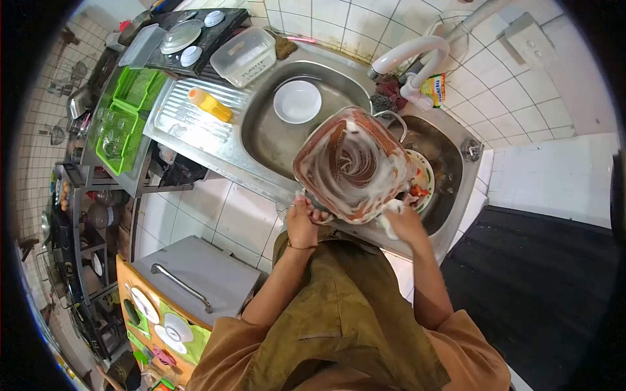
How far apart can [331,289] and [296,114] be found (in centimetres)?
53.7

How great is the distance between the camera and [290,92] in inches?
23.67

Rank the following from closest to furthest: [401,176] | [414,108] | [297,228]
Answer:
1. [297,228]
2. [401,176]
3. [414,108]

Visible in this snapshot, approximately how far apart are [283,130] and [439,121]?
0.535 m

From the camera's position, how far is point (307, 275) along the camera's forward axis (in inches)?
15.85

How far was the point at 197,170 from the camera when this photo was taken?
72.8cm

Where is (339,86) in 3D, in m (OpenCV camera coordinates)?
(0.072, -0.390, 0.609)

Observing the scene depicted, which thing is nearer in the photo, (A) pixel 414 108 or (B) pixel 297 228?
(B) pixel 297 228

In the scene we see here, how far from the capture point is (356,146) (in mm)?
539

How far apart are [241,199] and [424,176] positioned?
1.185m

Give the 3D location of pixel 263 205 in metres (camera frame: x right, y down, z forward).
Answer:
(-0.386, 0.037, 1.371)

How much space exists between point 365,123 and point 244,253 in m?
1.229

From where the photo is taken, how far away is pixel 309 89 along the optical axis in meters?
0.590

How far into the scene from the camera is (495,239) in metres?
0.984

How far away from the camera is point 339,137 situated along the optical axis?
53.1 centimetres

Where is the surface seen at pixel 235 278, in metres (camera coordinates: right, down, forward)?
(-0.495, 0.464, 1.048)

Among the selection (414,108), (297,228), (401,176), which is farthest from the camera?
(414,108)

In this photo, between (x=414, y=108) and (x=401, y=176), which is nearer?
(x=401, y=176)

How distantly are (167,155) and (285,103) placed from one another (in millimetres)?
558

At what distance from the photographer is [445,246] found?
0.579m

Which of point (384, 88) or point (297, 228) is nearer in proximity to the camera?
point (297, 228)

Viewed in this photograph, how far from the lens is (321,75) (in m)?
0.589

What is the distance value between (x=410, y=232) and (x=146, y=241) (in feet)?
6.773
